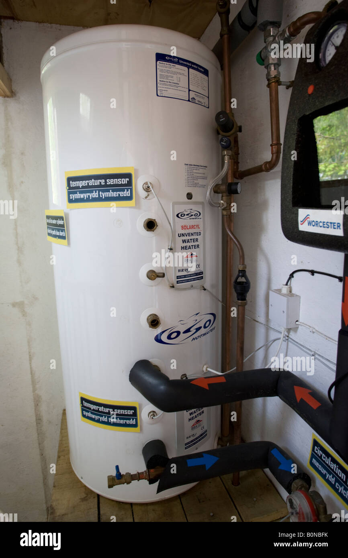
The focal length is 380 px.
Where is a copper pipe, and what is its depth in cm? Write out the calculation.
Position in the image: (230, 218)
Edge pixels: (226, 14), (226, 436)
Span in the image = 436 - 14 = 422 px
True span ≈ 148.5 cm
Depth = focal length * true span / span in the image = 380 * 148.5 / 422 = 133.7 cm
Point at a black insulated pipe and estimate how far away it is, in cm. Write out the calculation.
Position in the image: (241, 392)
Edge pixels: (129, 376), (346, 422)
Span in the image = sqrt((346 - 129)^2 + (422 - 376)^2) = 222 px
True span ≈ 64.6 cm
Depth = focal length * true span / span in the image = 380 * 64.6 / 222 = 110.6 cm
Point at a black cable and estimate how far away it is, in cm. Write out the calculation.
Position in the image: (313, 273)
Edge pixels: (290, 274), (342, 277)
Span in the image = sqrt((342 - 290)^2 + (277 - 274)^2) = 52 px
True span ≈ 15.1 cm
Depth = focal length * true span / span in the image = 380 * 15.1 / 52 = 110.3 cm
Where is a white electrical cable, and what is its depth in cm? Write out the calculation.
Position in the image: (171, 233)
Edge pixels: (149, 182), (172, 286)
Span in the image = sqrt((172 - 149)^2 + (286 - 182)^2) = 107 px
True span ≈ 33.5 cm
Depth = focal length * true span / span in the image = 380 * 33.5 / 107 = 119.0 cm
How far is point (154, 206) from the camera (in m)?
1.17
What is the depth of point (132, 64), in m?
1.11
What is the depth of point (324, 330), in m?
1.07
